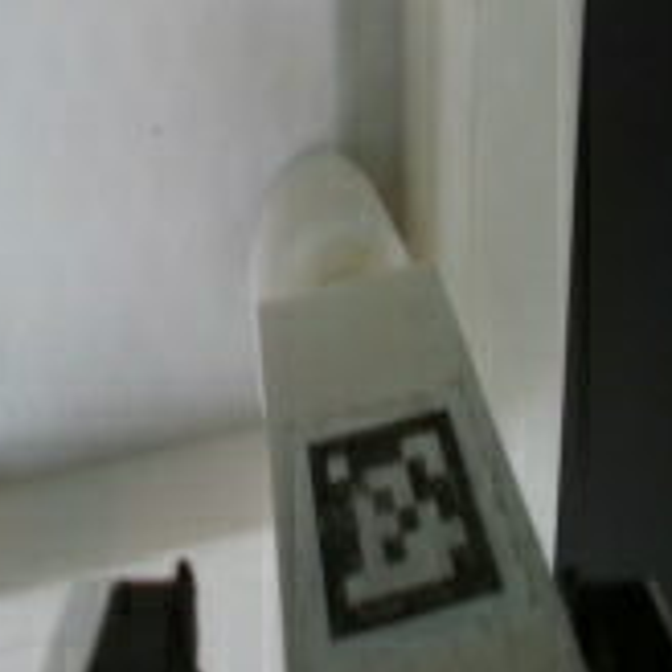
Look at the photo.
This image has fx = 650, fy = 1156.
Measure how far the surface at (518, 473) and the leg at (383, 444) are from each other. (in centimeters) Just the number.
5.9
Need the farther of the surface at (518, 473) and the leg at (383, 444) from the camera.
surface at (518, 473)
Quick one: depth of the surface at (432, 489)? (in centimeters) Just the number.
8.3
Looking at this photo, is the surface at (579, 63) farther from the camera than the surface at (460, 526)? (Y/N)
Y
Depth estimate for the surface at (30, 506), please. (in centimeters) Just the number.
13.7
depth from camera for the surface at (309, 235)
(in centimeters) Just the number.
11.8
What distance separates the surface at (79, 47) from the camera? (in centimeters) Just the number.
12.7
